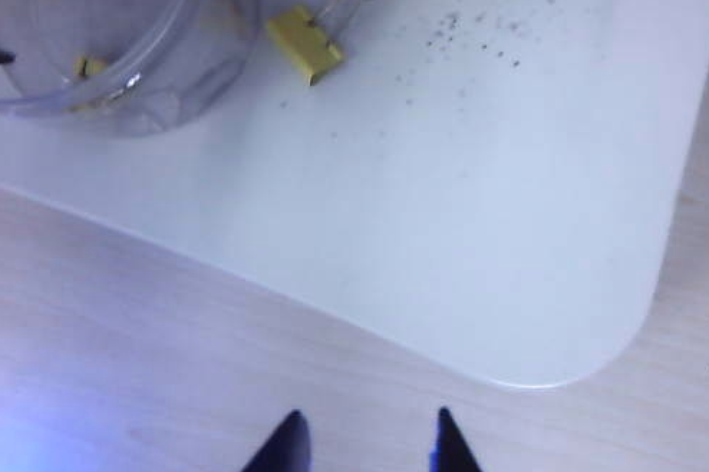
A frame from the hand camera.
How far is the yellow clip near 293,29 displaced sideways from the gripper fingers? 0.046 metres to the left
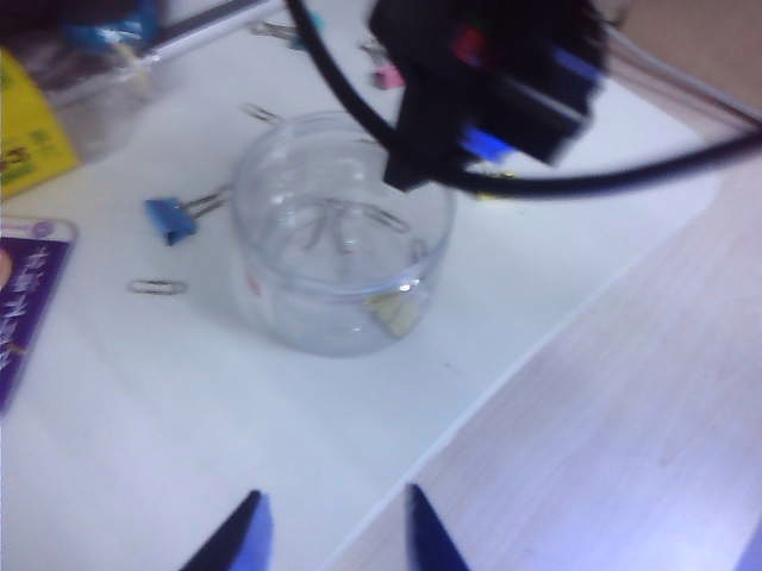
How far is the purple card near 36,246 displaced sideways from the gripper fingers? 0.174 metres to the left
